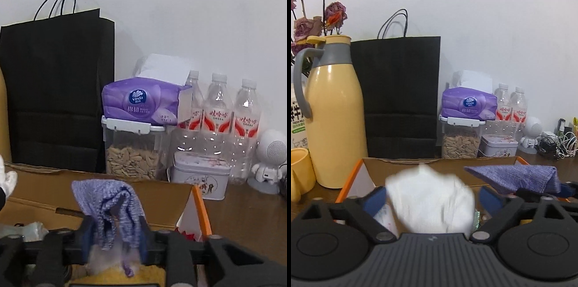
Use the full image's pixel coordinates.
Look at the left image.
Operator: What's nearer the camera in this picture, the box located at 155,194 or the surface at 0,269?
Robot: the surface at 0,269
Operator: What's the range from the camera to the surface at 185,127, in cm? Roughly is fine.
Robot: ~46 cm
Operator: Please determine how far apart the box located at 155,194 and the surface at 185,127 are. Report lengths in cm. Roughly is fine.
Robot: ~20 cm
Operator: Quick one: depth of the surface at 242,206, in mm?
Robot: ~391 mm
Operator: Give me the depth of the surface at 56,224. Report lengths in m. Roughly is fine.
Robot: ~0.29 m
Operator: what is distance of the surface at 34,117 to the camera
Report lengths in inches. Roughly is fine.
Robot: ~17 in
